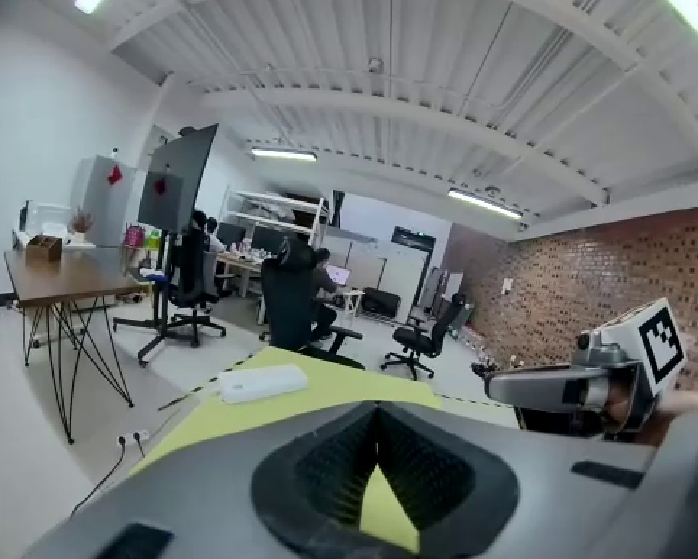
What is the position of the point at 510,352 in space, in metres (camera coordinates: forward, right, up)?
(2.799, 2.550, -1.151)

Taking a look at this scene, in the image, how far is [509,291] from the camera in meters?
3.368

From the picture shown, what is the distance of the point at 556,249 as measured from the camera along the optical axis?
2.350 meters

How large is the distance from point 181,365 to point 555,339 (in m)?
3.938

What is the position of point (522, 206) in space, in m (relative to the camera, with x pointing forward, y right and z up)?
(3.041, 2.966, 1.336)

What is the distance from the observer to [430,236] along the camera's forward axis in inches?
210.06

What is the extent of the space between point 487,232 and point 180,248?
182.68 inches

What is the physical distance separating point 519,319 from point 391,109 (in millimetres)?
3472

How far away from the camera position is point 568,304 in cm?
191.4

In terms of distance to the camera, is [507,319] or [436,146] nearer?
[436,146]

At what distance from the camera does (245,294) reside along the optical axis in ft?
12.764

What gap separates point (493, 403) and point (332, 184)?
173.59 inches

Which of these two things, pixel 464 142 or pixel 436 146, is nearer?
pixel 464 142

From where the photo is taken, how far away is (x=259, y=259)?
120.73 inches

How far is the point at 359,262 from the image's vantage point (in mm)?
5021

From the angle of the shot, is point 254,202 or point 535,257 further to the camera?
point 254,202

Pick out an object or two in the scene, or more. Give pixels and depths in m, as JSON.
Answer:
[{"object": "strip", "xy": [261, 384], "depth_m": 0.472}]

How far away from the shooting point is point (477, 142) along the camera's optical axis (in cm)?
190.7
